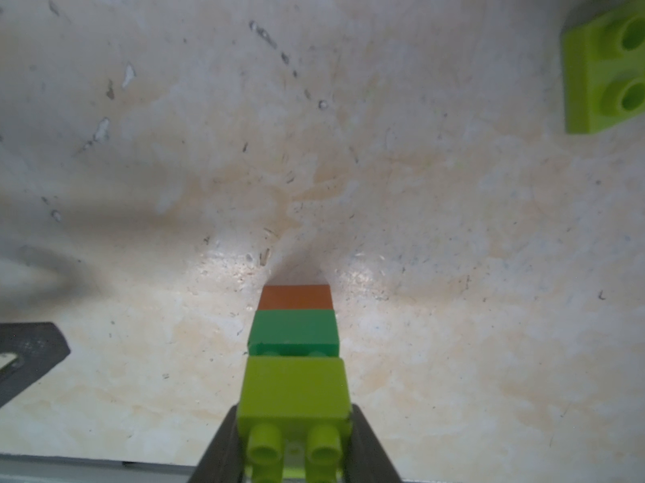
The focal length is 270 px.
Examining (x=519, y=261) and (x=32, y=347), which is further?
(x=519, y=261)

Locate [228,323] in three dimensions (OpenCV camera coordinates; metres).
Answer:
(-0.046, 0.037, 0.126)

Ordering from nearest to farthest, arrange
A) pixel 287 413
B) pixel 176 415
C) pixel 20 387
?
pixel 287 413 < pixel 20 387 < pixel 176 415

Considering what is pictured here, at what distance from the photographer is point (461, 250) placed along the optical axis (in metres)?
0.121

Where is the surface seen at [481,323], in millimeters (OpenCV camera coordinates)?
(75, 37, 135)

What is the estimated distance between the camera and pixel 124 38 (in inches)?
3.36

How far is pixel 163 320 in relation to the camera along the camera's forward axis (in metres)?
0.123

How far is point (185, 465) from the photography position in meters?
0.162

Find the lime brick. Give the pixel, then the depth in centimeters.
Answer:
[293,391], 6.9 centimeters

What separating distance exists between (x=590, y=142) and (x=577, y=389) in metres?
0.123

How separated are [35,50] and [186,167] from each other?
0.185 ft

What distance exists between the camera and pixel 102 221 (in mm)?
104

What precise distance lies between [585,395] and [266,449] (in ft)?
0.598

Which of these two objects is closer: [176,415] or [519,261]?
[519,261]

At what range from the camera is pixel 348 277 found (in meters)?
0.121

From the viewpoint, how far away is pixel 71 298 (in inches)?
4.53

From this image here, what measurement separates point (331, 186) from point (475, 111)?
0.178 feet

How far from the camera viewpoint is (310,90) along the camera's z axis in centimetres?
9.5
